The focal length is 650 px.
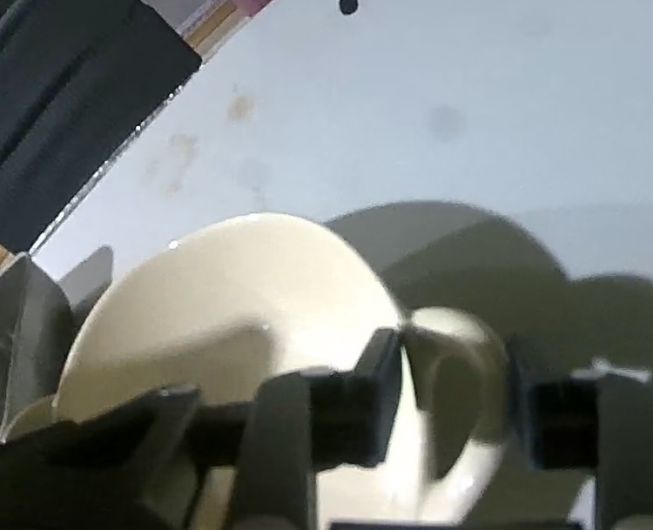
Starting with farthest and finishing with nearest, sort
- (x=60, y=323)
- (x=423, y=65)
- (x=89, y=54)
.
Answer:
(x=89, y=54), (x=60, y=323), (x=423, y=65)

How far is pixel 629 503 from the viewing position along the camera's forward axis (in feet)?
0.201

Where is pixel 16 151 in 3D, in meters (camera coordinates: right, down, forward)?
(-0.404, -0.131, 0.757)

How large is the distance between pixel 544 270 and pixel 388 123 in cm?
12.2

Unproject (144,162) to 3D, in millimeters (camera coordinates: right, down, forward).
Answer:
(-130, -69, 444)

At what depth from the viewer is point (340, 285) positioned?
0.200 m

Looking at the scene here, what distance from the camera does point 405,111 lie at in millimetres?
305

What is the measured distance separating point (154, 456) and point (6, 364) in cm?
38.6

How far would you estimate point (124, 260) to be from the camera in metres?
0.396

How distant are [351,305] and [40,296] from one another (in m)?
0.240

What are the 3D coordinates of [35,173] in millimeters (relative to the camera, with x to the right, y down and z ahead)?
(-385, -108, 783)

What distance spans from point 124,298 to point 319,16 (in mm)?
250

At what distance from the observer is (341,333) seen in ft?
0.676

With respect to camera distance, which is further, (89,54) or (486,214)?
(89,54)

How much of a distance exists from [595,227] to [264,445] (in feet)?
0.560

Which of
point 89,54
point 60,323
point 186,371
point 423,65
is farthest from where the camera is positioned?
point 89,54

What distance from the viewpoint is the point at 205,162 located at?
1.290 ft

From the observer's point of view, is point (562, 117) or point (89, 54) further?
point (89, 54)

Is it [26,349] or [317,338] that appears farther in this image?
[26,349]

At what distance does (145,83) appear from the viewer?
30.82 inches

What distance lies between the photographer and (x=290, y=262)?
0.703ft

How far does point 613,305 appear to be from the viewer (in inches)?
7.74

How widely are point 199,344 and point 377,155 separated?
126 mm
